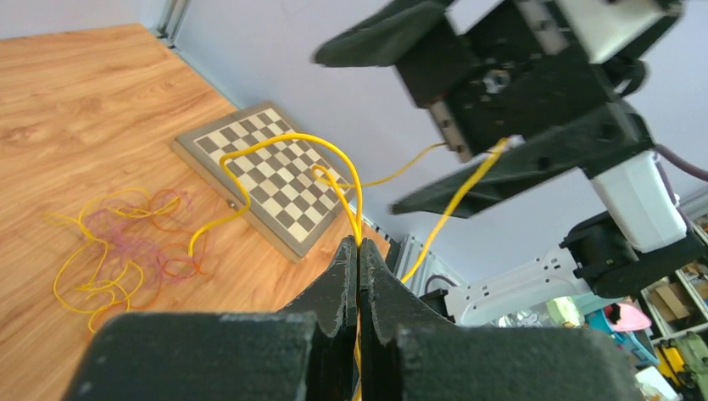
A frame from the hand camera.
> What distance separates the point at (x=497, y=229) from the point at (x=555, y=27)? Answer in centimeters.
69.5 cm or so.
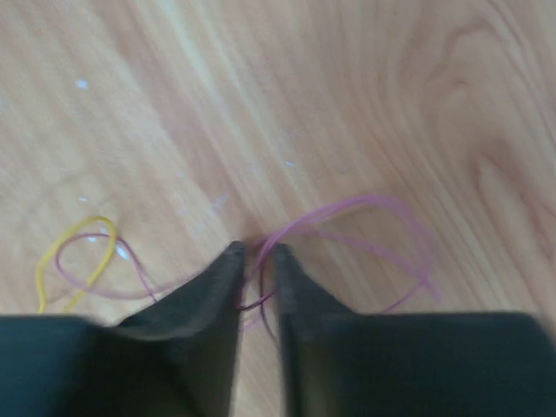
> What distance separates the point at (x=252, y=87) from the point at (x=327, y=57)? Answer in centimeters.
2.9 cm or so.
